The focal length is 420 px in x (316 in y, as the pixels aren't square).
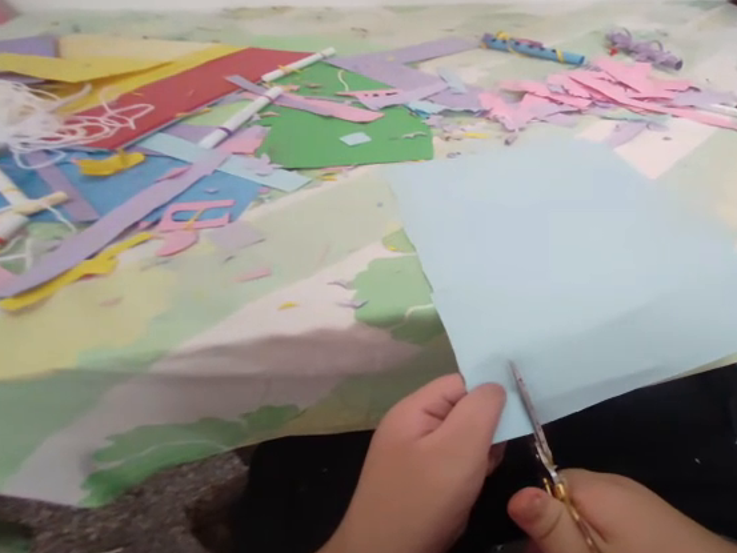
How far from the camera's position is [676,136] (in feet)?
0.99

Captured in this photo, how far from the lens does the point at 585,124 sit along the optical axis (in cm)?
34.3

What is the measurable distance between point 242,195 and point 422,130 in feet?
0.53

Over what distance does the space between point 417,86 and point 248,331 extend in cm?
38.3

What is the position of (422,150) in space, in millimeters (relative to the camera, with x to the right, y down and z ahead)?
(43, -141, 362)

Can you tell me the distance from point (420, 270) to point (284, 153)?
8.08 inches

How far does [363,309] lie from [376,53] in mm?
509

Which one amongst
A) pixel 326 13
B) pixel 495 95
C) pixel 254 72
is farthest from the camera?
pixel 326 13

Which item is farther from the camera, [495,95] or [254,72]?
[254,72]

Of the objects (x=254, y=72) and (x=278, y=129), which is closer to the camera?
(x=278, y=129)

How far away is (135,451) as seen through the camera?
0.40 meters

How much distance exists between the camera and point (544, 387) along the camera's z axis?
200mm

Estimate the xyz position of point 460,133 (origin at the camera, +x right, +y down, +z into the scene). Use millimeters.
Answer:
(77, -173, 374)

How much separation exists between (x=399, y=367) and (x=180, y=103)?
1.315 ft

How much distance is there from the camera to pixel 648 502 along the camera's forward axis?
0.15m

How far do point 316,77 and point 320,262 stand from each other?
1.151 ft

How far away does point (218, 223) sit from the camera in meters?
0.34

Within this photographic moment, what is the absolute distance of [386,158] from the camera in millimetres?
363

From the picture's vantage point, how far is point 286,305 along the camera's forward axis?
0.27 metres

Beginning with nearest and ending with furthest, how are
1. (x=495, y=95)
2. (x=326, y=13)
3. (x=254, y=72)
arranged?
1. (x=495, y=95)
2. (x=254, y=72)
3. (x=326, y=13)

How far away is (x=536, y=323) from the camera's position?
0.21m

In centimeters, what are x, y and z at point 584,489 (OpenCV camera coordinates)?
(8.8, 12.4, 16.8)
